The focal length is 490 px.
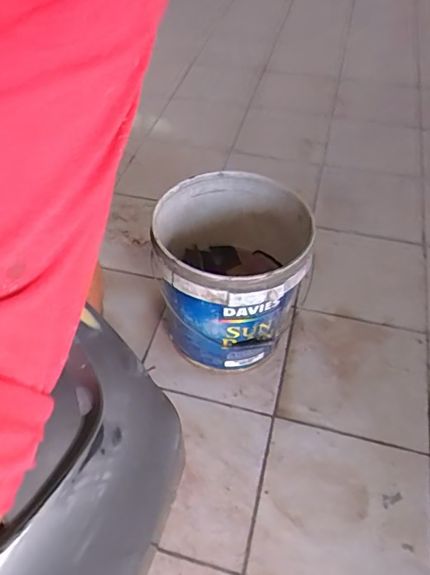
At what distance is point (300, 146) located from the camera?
63.85 inches

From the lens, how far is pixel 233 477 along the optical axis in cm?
90.4

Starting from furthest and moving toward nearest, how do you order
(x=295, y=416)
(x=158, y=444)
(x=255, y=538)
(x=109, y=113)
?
1. (x=295, y=416)
2. (x=255, y=538)
3. (x=158, y=444)
4. (x=109, y=113)

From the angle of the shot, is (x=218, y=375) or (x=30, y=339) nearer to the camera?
(x=30, y=339)

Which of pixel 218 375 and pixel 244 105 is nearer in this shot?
pixel 218 375

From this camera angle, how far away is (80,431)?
0.44 m

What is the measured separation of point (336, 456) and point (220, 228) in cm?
52.8

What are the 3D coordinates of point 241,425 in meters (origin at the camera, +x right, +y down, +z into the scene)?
(0.051, 0.274, 0.972)

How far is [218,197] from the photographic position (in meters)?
1.02

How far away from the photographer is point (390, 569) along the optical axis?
82.3 cm

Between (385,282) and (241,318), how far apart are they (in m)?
0.59

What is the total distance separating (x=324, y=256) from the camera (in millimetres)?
1265

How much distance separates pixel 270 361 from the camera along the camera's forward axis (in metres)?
1.08

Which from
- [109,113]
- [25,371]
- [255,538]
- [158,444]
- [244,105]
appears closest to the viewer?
[109,113]

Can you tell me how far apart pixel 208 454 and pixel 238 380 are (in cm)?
17.7

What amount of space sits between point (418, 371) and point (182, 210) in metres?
0.59

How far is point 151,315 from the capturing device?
3.698 feet

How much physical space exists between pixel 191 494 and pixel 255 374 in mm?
295

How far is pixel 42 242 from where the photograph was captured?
0.704ft

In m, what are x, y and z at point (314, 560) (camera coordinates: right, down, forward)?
(0.166, 0.457, 0.824)

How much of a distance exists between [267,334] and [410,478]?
36.8 centimetres

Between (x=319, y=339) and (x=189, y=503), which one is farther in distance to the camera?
(x=319, y=339)

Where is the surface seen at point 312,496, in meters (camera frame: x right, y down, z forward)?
(0.175, 0.377, 0.892)
